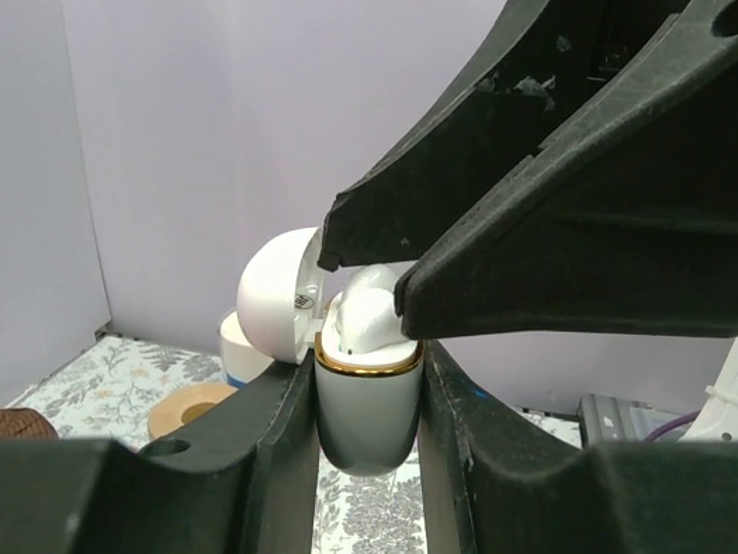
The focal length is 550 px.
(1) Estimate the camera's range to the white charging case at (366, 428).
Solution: 0.108 metres
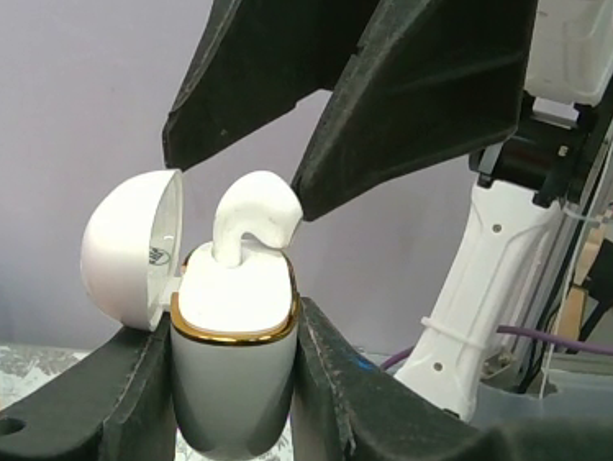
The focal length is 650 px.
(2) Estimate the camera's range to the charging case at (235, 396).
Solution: 0.107 metres
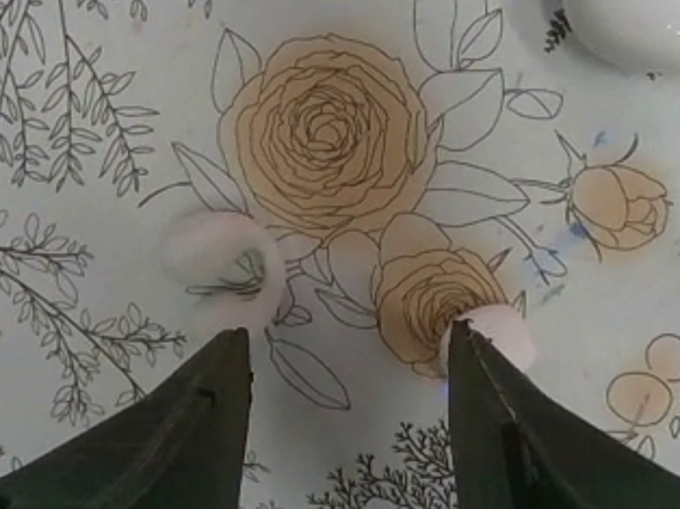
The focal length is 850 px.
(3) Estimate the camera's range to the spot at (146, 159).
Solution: 0.172 metres
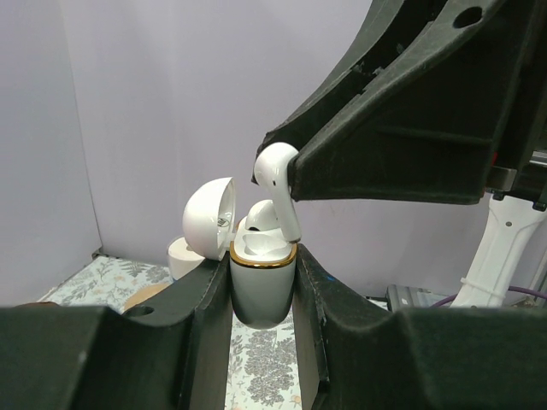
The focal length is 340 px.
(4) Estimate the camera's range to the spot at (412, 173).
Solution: 0.117 metres
